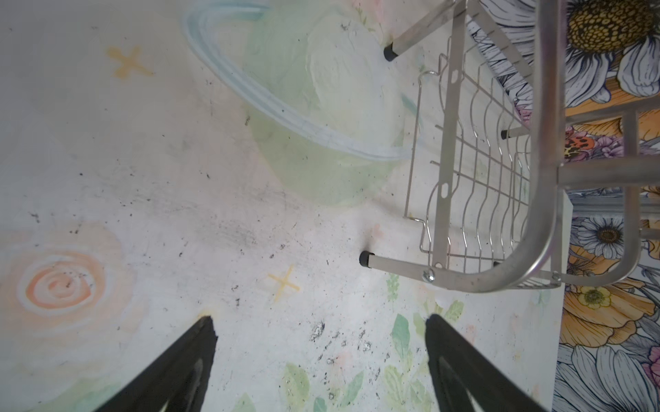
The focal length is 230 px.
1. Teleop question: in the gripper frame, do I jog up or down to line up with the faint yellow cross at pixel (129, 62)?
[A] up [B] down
A
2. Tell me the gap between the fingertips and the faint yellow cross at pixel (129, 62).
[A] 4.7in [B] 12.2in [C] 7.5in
C
